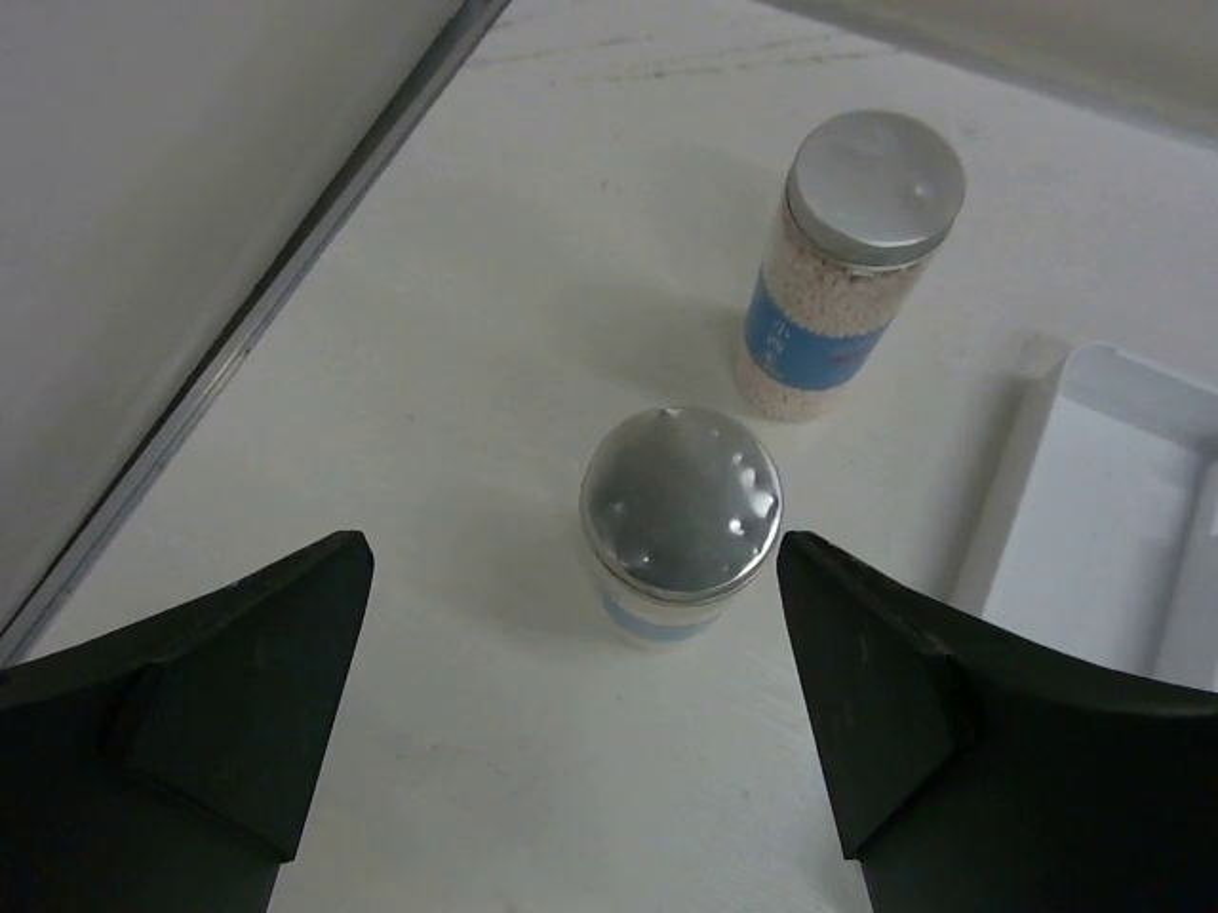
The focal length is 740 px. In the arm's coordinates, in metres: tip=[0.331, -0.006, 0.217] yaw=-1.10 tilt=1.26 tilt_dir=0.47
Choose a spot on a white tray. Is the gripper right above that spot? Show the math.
White tray: pixel (1093, 556)
Spot straight below the gripper: (587, 667)
Gap right in the picture ≈ 0.240 m
Gap up in the picture ≈ 0.048 m
Picture right, in the arm's axes = (cos(yaw), sin(yaw)) = (cos(-1.10), sin(-1.10)) = (0.454, -0.891)
Picture up, in the arm's axes = (-sin(yaw), cos(yaw)) = (0.891, 0.454)
Move = gap right × picture right + gap up × picture up = 0.240 × (0.454, -0.891) + 0.048 × (0.891, 0.454) = (0.152, -0.192) m
New position = tip + move = (0.331, -0.006) + (0.152, -0.192) = (0.483, -0.198) m
Distance to move = √(0.152² + (-0.192)²) = 0.245 m
Lined up (within 0.02 m)? 0.245 ≥ 0.02, so no
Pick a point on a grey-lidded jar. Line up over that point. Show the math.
Grey-lidded jar: pixel (682, 489)
Spot straight below the gripper: (587, 667)
Gap right in the picture ≈ 0.029 m
Gap up in the picture ≈ 0.031 m
Picture right, in the arm's axes = (cos(yaw), sin(yaw)) = (cos(-1.10), sin(-1.10)) = (0.454, -0.891)
Picture up, in the arm's axes = (-sin(yaw), cos(yaw)) = (0.891, 0.454)
Move = gap right × picture right + gap up × picture up = 0.029 × (0.454, -0.891) + 0.031 × (0.891, 0.454) = (0.041, -0.012) m
New position = tip + move = (0.331, -0.006) + (0.041, -0.012) = (0.372, -0.018) m
Distance to move = √(0.041² + (-0.012)²) = 0.043 m
Lined up already (within 0.02 m)? 0.043 ≥ 0.02, so no
